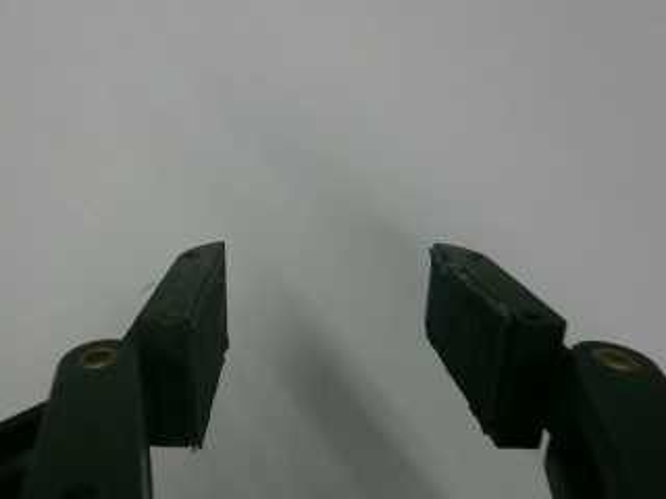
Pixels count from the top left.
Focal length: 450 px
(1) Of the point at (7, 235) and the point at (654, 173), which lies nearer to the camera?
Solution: The point at (7, 235).
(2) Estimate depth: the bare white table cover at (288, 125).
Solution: 16.8cm.
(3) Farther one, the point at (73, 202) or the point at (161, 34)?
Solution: The point at (161, 34).
